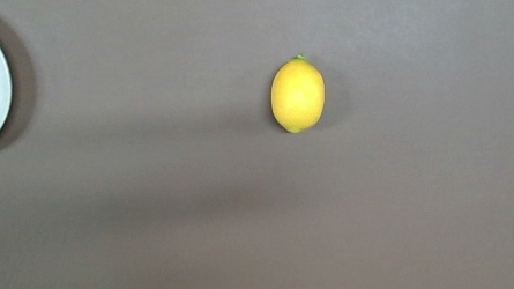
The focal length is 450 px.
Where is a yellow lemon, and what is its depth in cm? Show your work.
Pixel: (298, 95)
Edge pixels: (298, 57), (298, 132)
Span in pixels = 132 - 57 = 75 px
Real span ≈ 8.8 cm
Depth = focal length × real span / span in pixels = 450 × 8.8 / 75 = 52.8 cm
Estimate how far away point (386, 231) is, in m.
0.608
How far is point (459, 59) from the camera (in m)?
0.563
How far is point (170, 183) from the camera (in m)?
0.589
